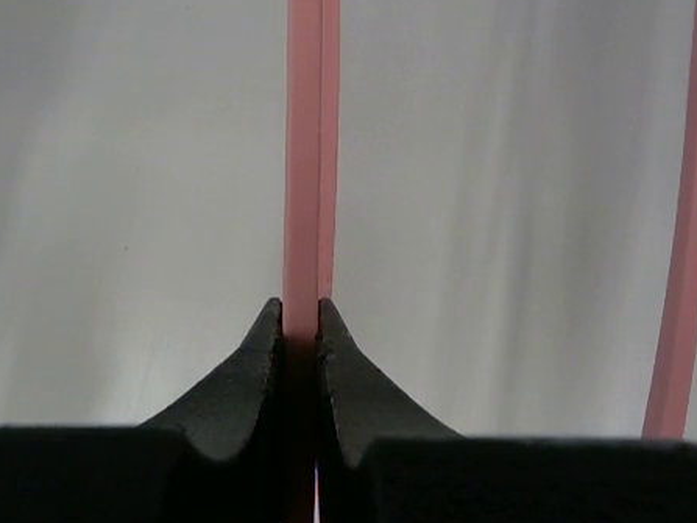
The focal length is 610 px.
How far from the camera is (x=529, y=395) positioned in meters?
0.49

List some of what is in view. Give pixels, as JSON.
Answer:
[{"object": "pink hanger", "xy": [307, 77]}]

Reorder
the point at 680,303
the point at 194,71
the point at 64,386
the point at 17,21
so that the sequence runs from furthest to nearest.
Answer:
the point at 17,21
the point at 194,71
the point at 64,386
the point at 680,303

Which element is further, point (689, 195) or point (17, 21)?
point (17, 21)

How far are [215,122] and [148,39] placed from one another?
0.14 meters

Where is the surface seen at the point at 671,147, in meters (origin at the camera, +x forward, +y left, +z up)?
(0.514, -0.268, 0.095)

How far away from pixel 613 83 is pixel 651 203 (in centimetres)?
11.3

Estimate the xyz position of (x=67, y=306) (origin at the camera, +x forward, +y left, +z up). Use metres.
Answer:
(0.594, 0.278, -0.045)

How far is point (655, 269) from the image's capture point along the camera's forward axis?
49.6 centimetres

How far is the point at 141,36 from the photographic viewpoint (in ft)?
2.14

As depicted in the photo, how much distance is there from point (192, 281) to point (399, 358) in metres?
0.21

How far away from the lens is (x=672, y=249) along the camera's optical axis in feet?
1.63

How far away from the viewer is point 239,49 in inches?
24.45

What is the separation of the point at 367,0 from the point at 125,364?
0.43 metres

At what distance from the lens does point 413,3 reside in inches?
23.29

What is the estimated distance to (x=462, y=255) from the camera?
0.53 metres

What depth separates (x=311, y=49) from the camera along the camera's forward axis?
123 millimetres

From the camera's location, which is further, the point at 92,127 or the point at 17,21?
the point at 17,21
